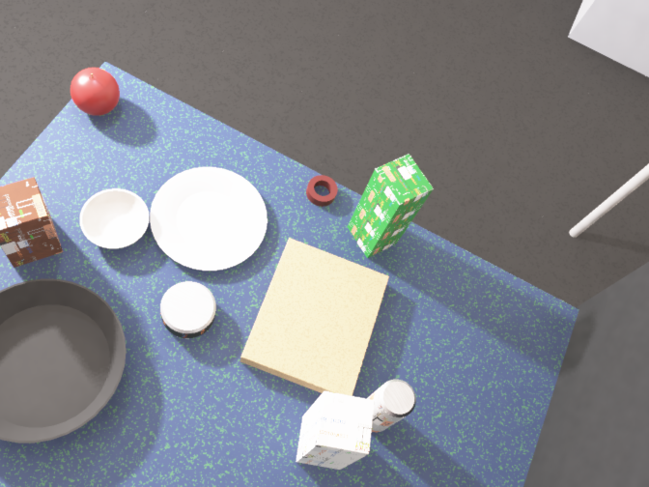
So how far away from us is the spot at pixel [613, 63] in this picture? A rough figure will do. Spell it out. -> two hundred forty centimetres
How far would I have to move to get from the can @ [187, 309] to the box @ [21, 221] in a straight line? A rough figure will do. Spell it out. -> twenty-seven centimetres
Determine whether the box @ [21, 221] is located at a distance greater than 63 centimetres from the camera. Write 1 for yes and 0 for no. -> 1
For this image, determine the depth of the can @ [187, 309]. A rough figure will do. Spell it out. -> one hundred one centimetres
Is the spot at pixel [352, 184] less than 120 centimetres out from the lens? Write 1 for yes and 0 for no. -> 0
